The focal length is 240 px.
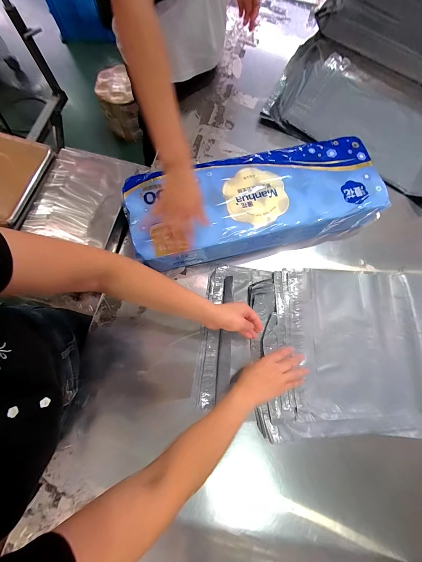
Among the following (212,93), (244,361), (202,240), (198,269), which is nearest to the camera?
(202,240)

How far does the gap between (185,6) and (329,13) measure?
0.542 meters

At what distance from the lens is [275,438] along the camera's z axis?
49.6 centimetres

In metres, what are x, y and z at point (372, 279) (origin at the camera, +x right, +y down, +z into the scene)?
(0.407, -0.004, 0.598)

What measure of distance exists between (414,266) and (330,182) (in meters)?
0.464

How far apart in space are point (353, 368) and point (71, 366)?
621 mm

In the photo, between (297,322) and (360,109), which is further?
(360,109)

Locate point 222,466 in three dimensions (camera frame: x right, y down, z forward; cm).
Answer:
(2.8, 46.0, 58.5)

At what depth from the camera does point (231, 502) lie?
0.531 m

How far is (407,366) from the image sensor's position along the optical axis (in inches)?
22.05

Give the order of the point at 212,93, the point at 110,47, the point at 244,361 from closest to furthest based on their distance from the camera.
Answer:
the point at 244,361
the point at 212,93
the point at 110,47

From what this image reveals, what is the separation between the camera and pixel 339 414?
52.1 centimetres

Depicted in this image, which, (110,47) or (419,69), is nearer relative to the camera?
(419,69)

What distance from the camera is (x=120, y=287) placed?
1.159ft

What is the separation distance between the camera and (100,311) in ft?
1.857

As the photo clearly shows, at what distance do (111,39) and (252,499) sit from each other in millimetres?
2069

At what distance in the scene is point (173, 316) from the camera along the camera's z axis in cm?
57.2

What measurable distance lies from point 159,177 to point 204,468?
53.2 centimetres

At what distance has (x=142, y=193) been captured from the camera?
51.5 cm

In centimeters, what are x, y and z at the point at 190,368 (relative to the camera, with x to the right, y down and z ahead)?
(-4.8, 20.0, 54.4)

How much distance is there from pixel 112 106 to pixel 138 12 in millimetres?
951

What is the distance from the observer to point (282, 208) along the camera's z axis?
20.73 inches

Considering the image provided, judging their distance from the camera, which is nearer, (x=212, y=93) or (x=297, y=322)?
(x=297, y=322)
